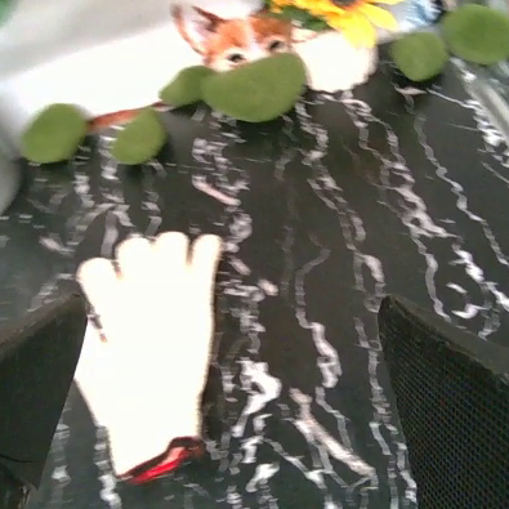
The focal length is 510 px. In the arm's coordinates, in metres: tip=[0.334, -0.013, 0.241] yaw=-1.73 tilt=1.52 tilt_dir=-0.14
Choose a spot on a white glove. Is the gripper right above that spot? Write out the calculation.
White glove: at (141, 369)
Spot straight below the gripper: (327, 477)
Gap right in the picture ≈ -0.137 m
Gap up in the picture ≈ 0.083 m
Picture right, in the arm's axes = (cos(yaw), sin(yaw)) = (cos(-1.73), sin(-1.73)) = (-0.159, -0.987)
Picture up, in the arm's axes = (-sin(yaw), cos(yaw)) = (0.987, -0.159)
Move = gap right × picture right + gap up × picture up = -0.137 × (-0.159, -0.987) + 0.083 × (0.987, -0.159) = (0.104, 0.122) m
Target = tip + move = (0.334, -0.013) + (0.104, 0.122) = (0.438, 0.109) m
Distance to move = √(0.104² + 0.122²) = 0.160 m
Lined up (within 0.02 m)? 0.160 ≥ 0.02, so no
